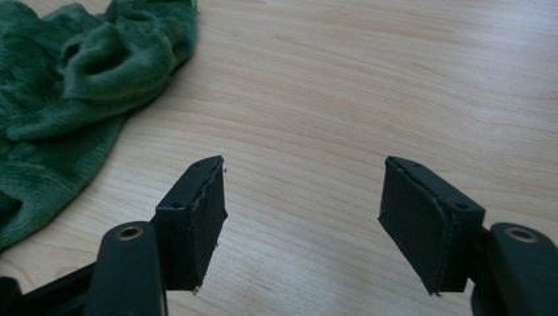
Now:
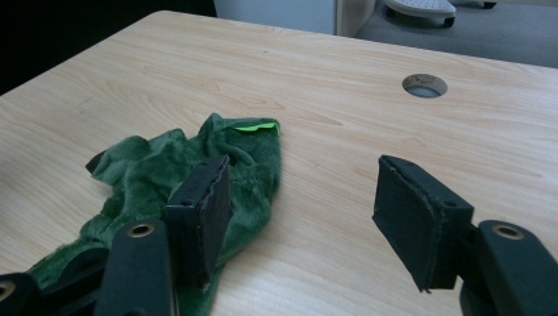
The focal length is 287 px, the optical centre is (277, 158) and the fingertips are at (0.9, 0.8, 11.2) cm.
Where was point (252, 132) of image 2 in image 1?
[162, 0]
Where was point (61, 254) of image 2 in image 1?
out of view
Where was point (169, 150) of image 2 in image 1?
[61, 19]
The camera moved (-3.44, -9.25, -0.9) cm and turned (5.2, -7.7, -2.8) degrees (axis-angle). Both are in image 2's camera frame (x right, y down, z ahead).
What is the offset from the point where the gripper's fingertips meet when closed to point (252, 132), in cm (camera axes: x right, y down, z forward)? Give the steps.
Match in image 1: (162, 0)
Lens distortion: small
With the camera's turn undone = (162, 0) rotated by (-5.2, 7.7, 2.8) degrees = (215, 34)
Parallax in y = 34 - 132 = -98 px
Pixels from centre = 34 - 158 = -124 px
Depth = (focal length × move down - pixels from centre × move ahead) / parallax = (287 × (-9.25) - (-124) × (-0.9)) / (-98) = (-2654.75 - 111.6) / (-98) = -2766.35 / (-98) = 28.2 cm
Right of the camera = (x - centre x) × depth / focal length = (252 - 277) × 28.2 / 287 = -2.5 cm
Down from the camera = (y - centre y) × depth / focal length = (132 - 158) × 28.2 / 287 = -2.6 cm
From the fingertips = (right, down, depth) - fingertips = (-2.5, -2.6, 28.2) - (0.9, 0.8, 11.2) = (-3.4, -3.4, 17.0) cm
Between the fingers? no
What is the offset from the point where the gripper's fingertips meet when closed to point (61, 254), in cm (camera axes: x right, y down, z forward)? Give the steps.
Match in image 1: out of view, so can't triangulate
Depth ≈ 20.5 cm
Right of the camera ≈ -15.7 cm
Down from the camera ≈ 6.9 cm
From the fingertips = (right, down, depth) - fingertips = (-15.7, 6.9, 20.5) - (0.9, 0.8, 11.2) = (-16.6, 6.1, 9.3) cm
Between the fingers? no
